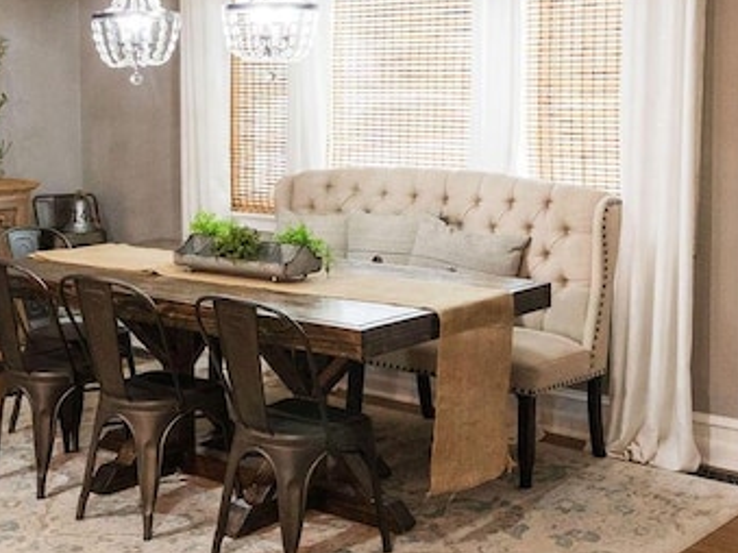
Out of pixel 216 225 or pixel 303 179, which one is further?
pixel 303 179

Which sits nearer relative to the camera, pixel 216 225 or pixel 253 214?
pixel 216 225

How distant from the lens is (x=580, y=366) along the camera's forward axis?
4.73 metres

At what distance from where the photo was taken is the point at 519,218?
5093 mm

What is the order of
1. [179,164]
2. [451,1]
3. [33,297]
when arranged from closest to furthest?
[33,297]
[451,1]
[179,164]

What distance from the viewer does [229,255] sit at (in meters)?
4.49

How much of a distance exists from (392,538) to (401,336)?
0.71m

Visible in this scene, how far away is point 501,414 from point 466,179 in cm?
140

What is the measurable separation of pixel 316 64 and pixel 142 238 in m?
1.56

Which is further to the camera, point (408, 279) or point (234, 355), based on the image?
point (408, 279)

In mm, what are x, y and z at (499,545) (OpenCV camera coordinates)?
(411, 849, 4017)

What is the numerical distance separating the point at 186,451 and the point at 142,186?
2419mm

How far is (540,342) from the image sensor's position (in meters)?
4.70

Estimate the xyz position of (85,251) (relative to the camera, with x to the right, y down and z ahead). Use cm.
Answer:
(-116, -10, 505)

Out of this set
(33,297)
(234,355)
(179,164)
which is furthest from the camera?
(179,164)

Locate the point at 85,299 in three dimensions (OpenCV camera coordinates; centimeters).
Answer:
(-92, 7, 401)

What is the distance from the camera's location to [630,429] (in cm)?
496

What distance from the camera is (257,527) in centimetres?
405

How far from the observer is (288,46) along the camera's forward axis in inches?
157

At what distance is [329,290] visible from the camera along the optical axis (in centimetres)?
422

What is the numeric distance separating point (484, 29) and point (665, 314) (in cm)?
141

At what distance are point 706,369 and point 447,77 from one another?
168cm

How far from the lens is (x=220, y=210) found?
6312 millimetres
